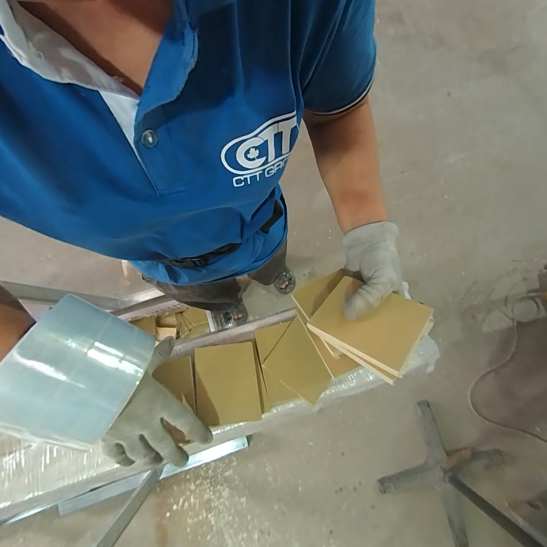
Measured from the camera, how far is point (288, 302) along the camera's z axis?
1.283m

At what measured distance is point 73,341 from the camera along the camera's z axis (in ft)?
0.782

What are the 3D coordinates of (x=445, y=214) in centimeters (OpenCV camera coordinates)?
(90.0, -30.9, 137.5)

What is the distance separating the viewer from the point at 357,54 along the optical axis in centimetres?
24.7

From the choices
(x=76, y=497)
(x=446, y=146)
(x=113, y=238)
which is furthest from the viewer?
(x=446, y=146)

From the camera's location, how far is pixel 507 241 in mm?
1266

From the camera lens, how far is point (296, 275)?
4.241 ft

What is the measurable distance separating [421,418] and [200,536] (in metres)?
1.036

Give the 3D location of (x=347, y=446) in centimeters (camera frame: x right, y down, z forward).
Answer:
(32.1, 75.2, 114.4)

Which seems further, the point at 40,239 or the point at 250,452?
the point at 40,239

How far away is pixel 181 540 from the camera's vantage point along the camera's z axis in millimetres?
1058

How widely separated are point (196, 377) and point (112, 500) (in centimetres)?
123.7

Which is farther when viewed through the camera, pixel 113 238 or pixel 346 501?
pixel 346 501

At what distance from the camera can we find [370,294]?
0.861 feet

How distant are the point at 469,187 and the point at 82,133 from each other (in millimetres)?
1694

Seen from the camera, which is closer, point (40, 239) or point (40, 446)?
point (40, 446)

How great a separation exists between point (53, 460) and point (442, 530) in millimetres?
1392

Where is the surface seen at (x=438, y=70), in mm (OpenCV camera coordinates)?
(933, -1151, 1489)

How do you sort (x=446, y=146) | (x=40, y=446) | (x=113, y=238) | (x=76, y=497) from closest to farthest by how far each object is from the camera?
1. (x=113, y=238)
2. (x=40, y=446)
3. (x=76, y=497)
4. (x=446, y=146)

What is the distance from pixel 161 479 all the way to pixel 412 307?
4.110 feet

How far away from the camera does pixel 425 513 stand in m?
1.043

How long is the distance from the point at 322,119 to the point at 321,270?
3.307 feet

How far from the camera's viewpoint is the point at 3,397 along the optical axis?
0.694 feet
